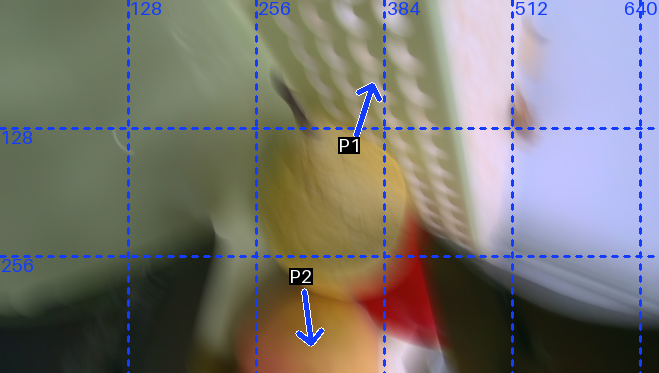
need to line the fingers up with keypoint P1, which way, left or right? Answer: right
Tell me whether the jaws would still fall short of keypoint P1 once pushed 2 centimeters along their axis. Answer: Yes
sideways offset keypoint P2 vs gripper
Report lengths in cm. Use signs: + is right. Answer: -0.5
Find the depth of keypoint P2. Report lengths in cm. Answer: 16.0
